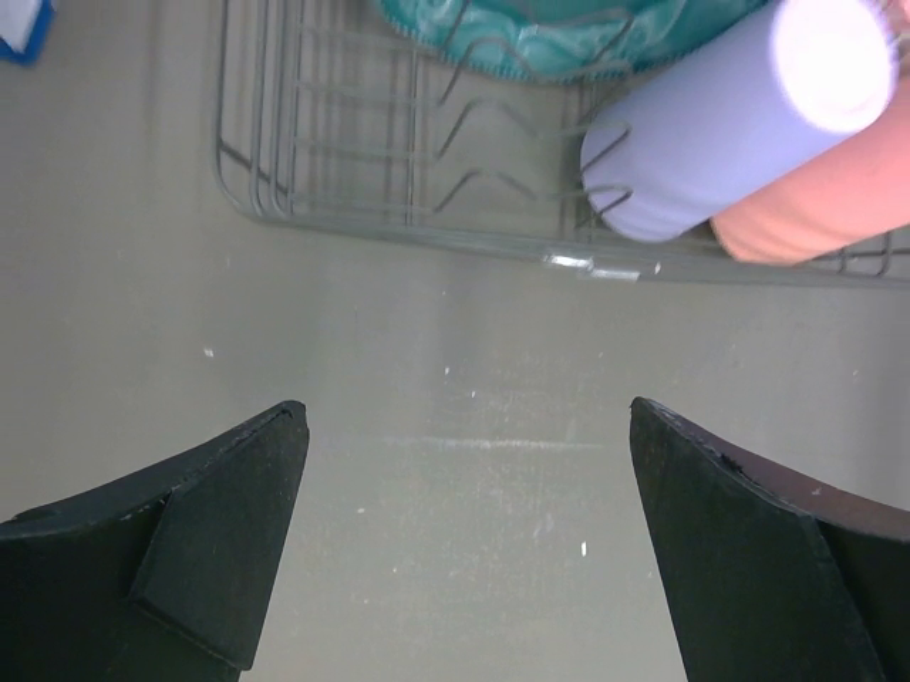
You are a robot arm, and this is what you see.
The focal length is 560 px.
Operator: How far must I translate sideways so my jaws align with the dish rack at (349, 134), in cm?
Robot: 6.7 cm left
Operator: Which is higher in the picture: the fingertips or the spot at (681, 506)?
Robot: the fingertips
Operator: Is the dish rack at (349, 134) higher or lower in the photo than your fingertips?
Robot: higher
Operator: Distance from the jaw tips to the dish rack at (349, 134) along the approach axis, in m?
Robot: 0.210 m
